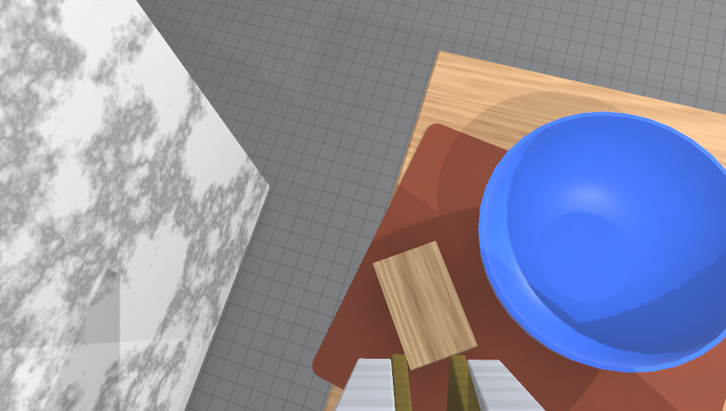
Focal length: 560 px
the block distance from fingertips:
326 millimetres
wrist frame vert delta from the gripper's centerline to point (x=449, y=70):
up 13 millimetres
remaining end effector advance to the bowl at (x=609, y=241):
335 millimetres
gripper advance to level with point (x=512, y=239):
332 millimetres
the bowl side-to-side offset from the jaws:
right 182 millimetres
